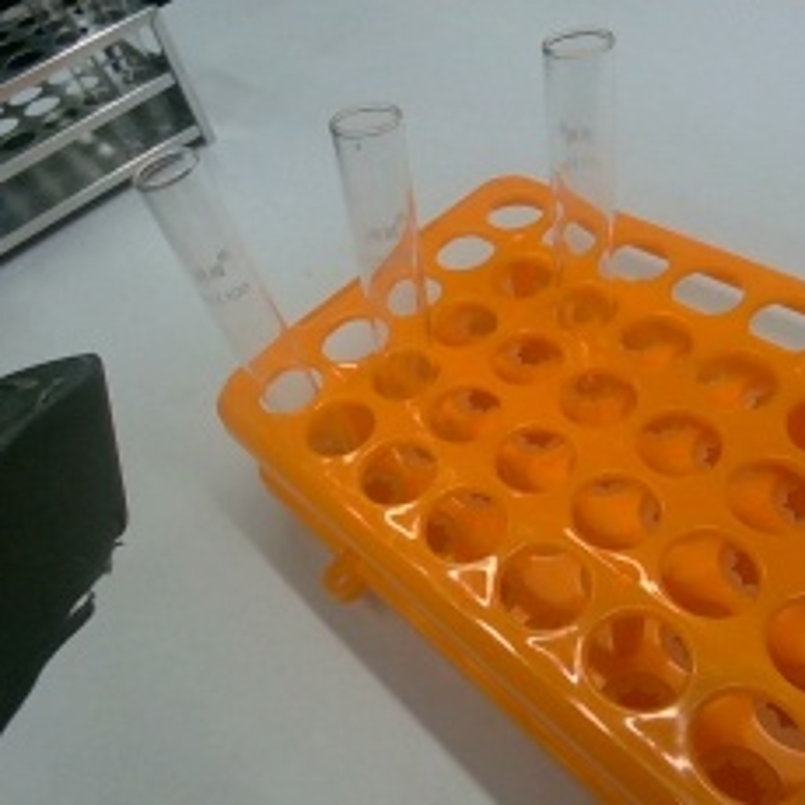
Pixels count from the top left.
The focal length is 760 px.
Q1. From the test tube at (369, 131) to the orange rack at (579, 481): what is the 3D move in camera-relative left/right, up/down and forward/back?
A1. Right: 4.4 cm, then down: 7.2 cm, then forward: 1.3 cm

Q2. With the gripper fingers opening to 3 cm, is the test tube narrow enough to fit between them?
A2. Yep

